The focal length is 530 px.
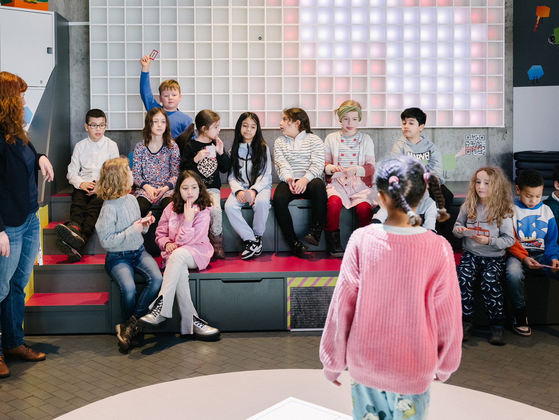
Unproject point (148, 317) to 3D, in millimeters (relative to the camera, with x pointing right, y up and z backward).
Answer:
(-768, -628, -3102)

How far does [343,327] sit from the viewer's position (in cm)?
149

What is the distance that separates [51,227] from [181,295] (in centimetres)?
140

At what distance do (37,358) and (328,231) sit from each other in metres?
2.03

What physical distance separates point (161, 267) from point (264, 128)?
6.47 ft

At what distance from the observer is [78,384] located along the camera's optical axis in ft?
8.69

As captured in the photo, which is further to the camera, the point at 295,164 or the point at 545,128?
the point at 545,128

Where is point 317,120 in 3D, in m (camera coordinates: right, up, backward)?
(0.36, 0.85, -5.02)

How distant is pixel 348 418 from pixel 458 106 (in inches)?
152

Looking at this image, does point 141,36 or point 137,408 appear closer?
point 137,408

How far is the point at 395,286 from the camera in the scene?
1431 mm

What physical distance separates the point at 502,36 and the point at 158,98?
130 inches

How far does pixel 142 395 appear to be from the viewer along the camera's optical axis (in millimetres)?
2239

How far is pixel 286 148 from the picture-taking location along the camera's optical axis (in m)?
4.13

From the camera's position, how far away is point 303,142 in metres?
4.13

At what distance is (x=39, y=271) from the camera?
356 centimetres

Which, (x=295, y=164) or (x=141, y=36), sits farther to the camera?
(x=141, y=36)

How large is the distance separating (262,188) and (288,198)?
0.68ft

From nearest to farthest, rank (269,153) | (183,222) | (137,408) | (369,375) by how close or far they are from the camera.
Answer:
(369,375), (137,408), (183,222), (269,153)

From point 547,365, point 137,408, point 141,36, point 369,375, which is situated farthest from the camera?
point 141,36

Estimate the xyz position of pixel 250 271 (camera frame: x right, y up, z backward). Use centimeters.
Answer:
(-19, -40, -342)

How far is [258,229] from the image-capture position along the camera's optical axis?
12.5 ft

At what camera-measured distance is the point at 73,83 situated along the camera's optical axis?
4.95 meters
